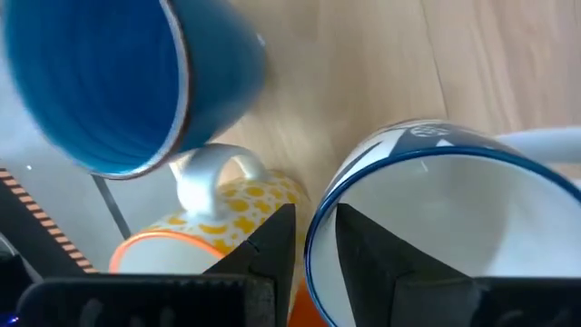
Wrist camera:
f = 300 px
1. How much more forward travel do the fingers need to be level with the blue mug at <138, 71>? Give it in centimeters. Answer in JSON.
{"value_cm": 6.3}
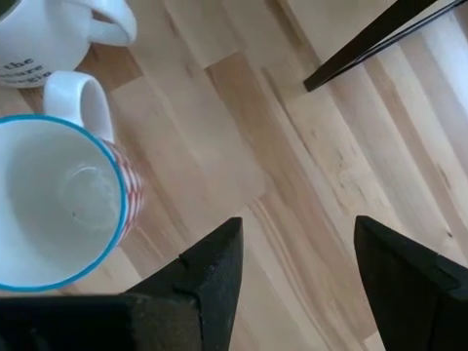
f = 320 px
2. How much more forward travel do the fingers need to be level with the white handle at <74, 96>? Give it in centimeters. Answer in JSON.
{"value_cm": 7.2}
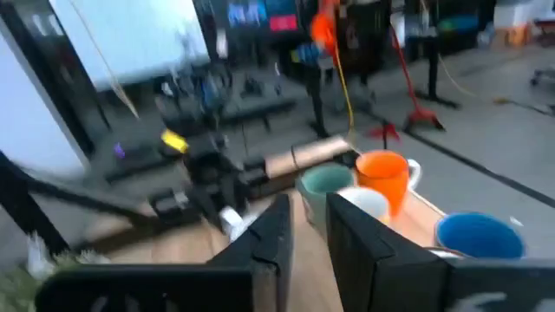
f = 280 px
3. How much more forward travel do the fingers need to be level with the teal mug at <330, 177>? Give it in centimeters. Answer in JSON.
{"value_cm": 37.8}
